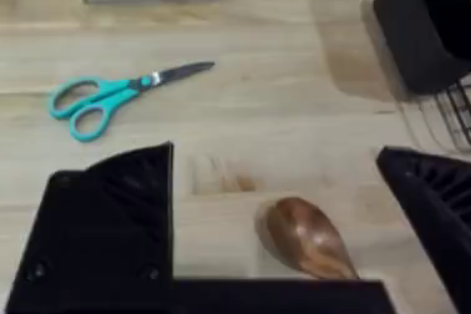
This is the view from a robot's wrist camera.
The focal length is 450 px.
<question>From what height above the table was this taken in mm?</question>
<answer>513mm.</answer>
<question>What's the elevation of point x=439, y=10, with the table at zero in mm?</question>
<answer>93mm.</answer>
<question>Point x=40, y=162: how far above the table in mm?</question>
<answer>0mm.</answer>
